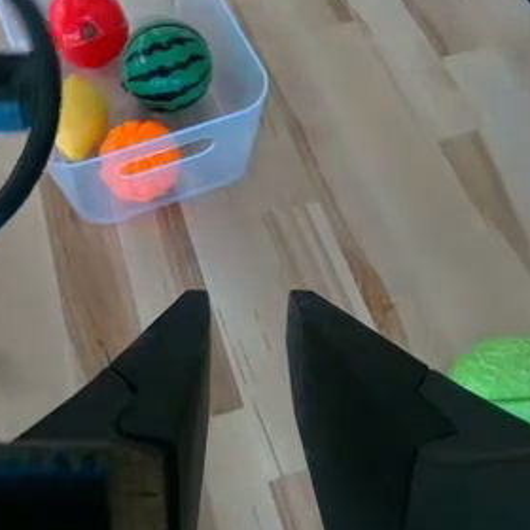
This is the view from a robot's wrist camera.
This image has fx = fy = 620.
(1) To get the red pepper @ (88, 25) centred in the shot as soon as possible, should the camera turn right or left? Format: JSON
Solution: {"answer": "left"}
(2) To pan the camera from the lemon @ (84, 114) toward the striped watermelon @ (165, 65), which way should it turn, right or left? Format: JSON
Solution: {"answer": "right"}
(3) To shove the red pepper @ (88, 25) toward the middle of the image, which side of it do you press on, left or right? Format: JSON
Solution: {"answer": "left"}
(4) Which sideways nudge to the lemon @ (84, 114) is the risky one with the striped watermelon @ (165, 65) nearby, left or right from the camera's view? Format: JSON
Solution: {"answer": "right"}
